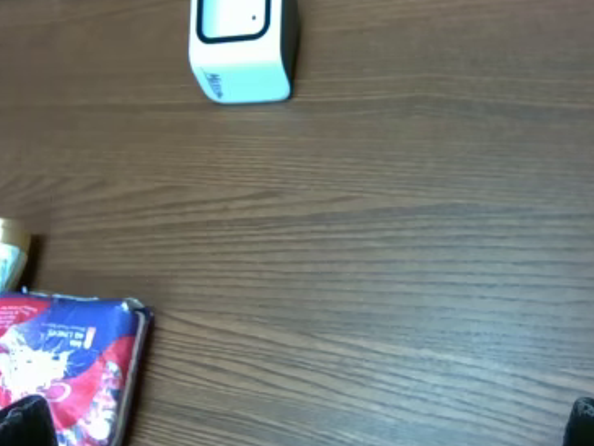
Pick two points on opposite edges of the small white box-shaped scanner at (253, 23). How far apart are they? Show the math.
Physical size: about 10.0 cm
Edges: (191, 23), (298, 23)
Size in pixels = 298 - 191 = 107 px
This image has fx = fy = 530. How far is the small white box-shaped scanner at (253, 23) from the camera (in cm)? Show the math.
Distance from the camera = focal length * physical size / size in pixels = 530 * 10.0 / 107 = 49.5 cm
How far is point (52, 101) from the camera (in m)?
0.599
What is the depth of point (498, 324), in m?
0.382
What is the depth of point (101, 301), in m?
0.425
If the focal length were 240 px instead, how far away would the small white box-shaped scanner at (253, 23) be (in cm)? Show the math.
Distance from the camera = focal length * physical size / size in pixels = 240 * 10.0 / 107 = 22.4 cm
